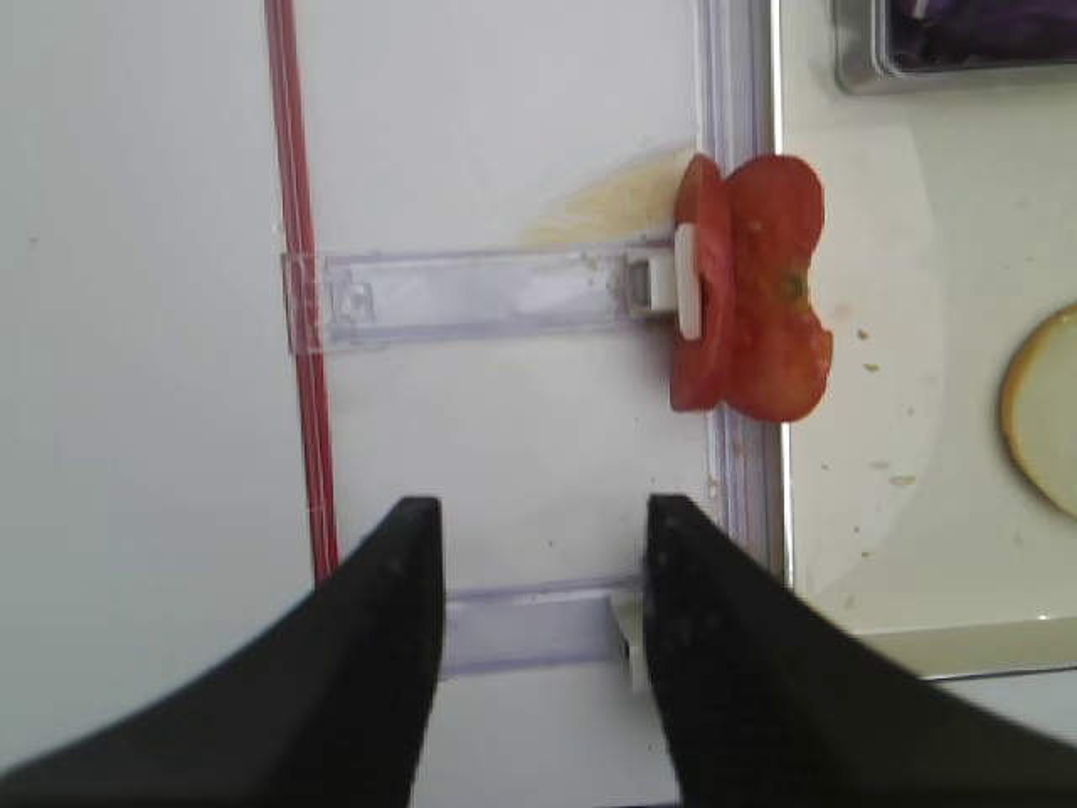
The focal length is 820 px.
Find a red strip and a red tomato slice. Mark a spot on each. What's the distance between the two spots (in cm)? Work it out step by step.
Red strip: pixel (323, 478), depth ≈ 33.5 cm
Red tomato slice: pixel (779, 371), depth ≈ 28.5 cm
Difference across the image ≈ 17.6 cm
Depth difference = 33.5 - 28.5 = 5.0 cm
Distance = √(difference across the image² + depth difference²) = √(17.6² + 5.0²) = 18.3 cm
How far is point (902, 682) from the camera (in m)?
0.071
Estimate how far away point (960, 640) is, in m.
0.351
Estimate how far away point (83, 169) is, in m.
0.318
